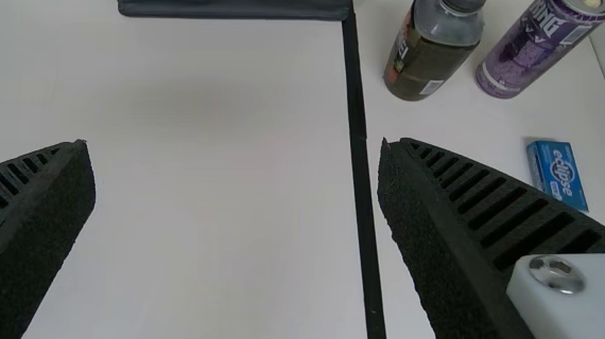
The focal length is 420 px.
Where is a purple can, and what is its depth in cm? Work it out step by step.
Location: (541, 35)
Endpoints: (524, 12), (563, 55)
Size in the image = √((563 − 524)² + (55 − 12)²) = 58 px
Real size ≈ 5.6 cm
Distance from the camera = focal length × real size / size in the image = 420 × 5.6 / 58 = 40.6 cm
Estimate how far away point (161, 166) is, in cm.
45.6
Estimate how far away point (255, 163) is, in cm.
45.9
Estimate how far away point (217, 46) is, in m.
0.521
